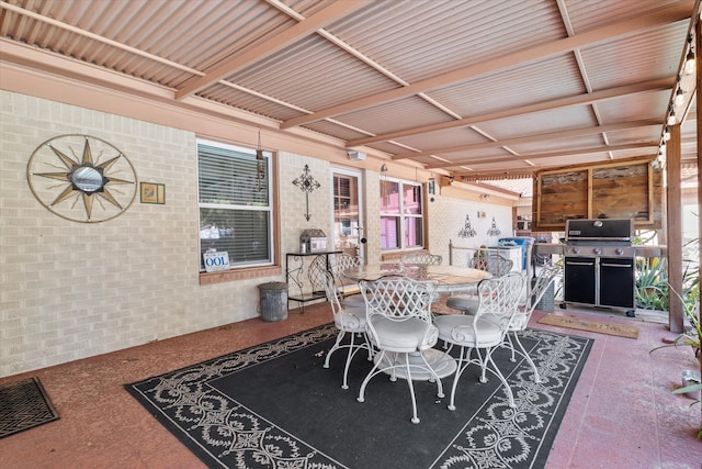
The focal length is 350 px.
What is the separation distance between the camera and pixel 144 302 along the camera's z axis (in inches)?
152

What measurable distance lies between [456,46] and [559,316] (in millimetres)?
3899

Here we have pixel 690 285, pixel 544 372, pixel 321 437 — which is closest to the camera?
pixel 321 437

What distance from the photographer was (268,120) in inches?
192

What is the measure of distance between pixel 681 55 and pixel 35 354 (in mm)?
6415

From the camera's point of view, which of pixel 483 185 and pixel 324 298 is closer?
pixel 324 298

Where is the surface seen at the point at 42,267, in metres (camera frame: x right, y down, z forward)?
(-2.85, 0.30, 3.20)

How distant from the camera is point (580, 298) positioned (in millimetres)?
5234

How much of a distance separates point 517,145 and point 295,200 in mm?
4203

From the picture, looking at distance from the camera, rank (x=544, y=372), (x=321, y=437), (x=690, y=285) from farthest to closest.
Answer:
(x=690, y=285), (x=544, y=372), (x=321, y=437)

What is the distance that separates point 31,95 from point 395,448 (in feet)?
13.7

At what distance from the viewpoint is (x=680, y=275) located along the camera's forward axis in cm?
420

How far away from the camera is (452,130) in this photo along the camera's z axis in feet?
17.8

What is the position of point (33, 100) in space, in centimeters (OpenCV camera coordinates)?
(-289, -122, 315)

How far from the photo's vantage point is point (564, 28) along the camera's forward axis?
2.71 m

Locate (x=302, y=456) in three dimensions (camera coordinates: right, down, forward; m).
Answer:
(-0.27, 1.25, 1.95)

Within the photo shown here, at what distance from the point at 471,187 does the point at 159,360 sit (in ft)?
32.0

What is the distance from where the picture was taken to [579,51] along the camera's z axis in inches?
119

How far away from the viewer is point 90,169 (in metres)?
3.48

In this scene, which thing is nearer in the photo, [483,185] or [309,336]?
[309,336]

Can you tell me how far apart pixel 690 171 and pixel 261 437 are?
9.98 meters

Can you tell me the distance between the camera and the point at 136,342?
12.4ft
